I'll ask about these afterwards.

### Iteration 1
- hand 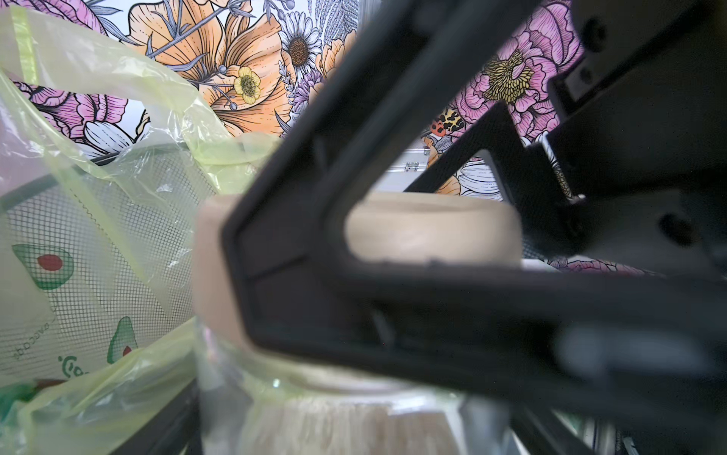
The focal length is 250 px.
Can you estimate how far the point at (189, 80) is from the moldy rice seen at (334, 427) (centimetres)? 55.7cm
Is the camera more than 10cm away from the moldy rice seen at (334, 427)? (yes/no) no
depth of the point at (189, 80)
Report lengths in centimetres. 44.9cm

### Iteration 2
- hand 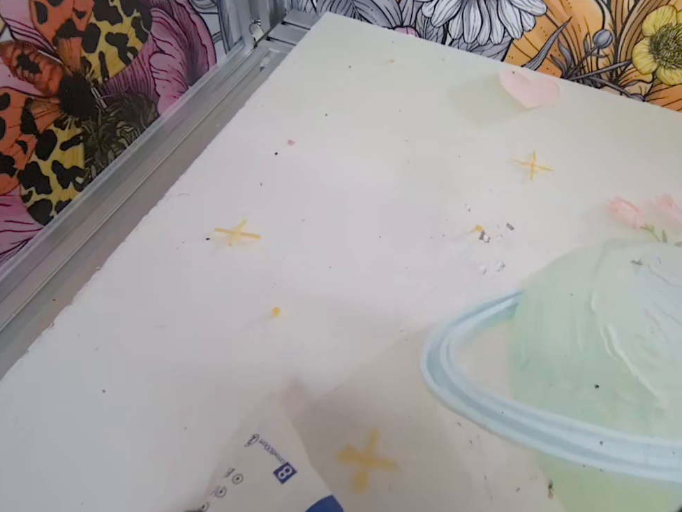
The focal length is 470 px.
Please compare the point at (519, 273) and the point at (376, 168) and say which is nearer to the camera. the point at (519, 273)
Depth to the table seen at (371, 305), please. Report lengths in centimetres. 24.9cm
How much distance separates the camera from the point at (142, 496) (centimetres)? 19.7cm
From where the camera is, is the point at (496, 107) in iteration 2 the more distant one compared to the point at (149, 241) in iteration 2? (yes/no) yes
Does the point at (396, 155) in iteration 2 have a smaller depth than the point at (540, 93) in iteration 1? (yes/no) yes
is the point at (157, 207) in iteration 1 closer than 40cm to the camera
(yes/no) yes
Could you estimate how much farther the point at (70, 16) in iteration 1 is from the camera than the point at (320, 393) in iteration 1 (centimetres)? 27.2cm
